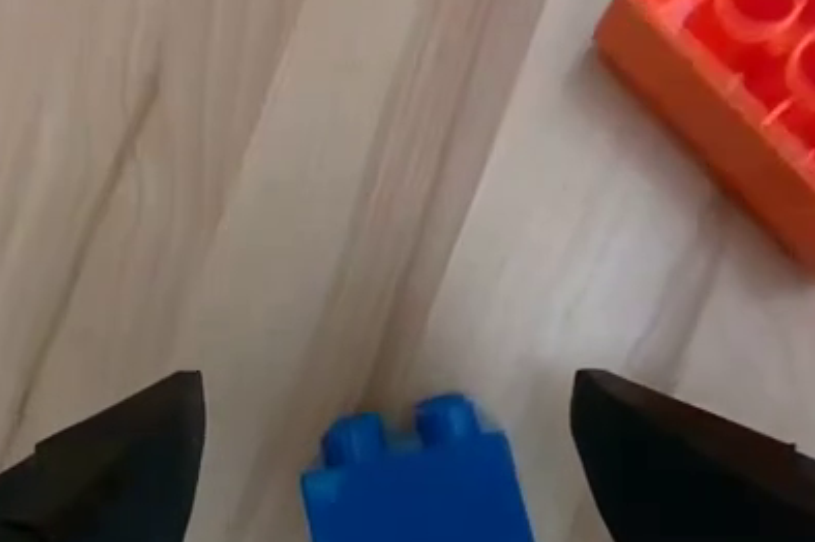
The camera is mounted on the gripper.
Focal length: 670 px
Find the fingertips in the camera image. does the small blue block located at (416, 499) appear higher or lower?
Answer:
lower
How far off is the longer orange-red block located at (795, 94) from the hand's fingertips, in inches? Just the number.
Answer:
3.1
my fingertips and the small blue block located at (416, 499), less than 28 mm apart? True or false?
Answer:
true
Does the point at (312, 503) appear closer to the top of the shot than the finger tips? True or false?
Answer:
false
